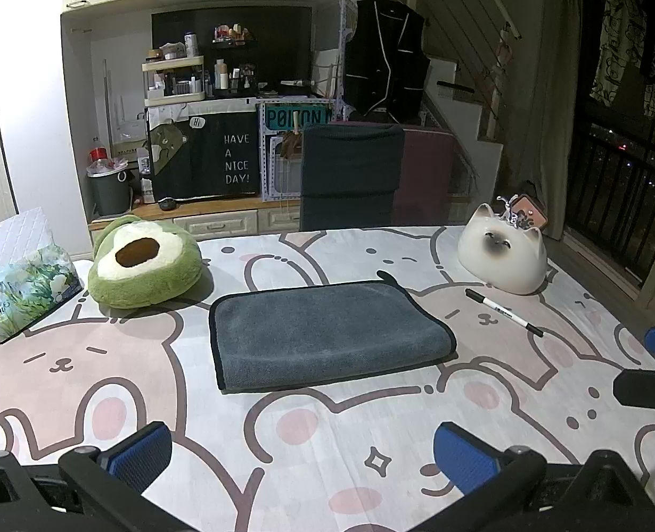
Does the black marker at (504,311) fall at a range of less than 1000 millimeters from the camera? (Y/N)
Y

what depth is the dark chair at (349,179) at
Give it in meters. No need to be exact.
1.43

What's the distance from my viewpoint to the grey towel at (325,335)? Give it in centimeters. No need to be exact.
51

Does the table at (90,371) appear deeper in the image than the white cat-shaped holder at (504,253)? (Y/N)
N

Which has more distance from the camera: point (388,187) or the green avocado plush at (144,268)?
point (388,187)

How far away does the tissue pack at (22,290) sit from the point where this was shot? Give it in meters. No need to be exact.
0.49

